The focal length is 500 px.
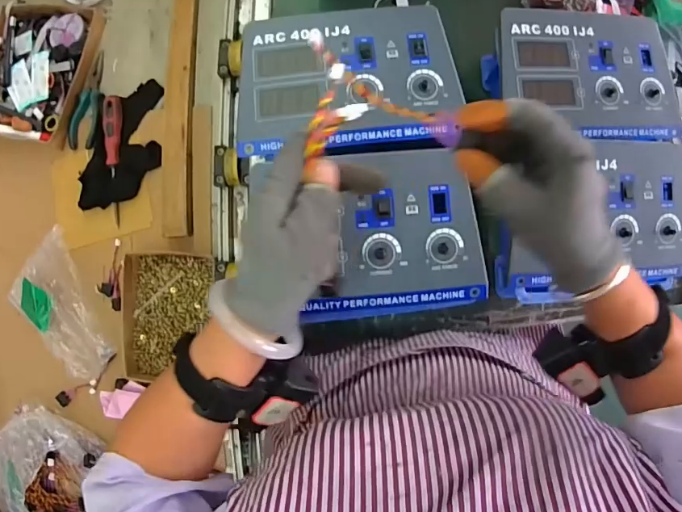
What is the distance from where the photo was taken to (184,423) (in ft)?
1.029

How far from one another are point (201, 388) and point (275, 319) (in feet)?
0.229

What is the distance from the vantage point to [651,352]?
28.8 centimetres

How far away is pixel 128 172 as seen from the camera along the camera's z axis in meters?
0.639

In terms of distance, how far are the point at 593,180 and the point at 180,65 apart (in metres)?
0.570

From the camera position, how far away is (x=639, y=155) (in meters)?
0.452

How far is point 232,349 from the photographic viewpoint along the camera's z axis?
0.306 m

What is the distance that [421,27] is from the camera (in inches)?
18.33

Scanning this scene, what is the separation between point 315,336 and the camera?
55.9 cm

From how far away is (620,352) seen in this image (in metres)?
0.301

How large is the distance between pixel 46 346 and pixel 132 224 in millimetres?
232

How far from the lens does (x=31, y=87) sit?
0.627 meters

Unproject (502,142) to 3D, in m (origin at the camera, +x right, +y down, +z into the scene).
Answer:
(0.096, -0.066, 0.279)

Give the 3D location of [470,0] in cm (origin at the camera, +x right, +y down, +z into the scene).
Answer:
(17.0, -33.3, 57.3)

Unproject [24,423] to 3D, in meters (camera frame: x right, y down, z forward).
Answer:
(-0.478, 0.265, 0.610)
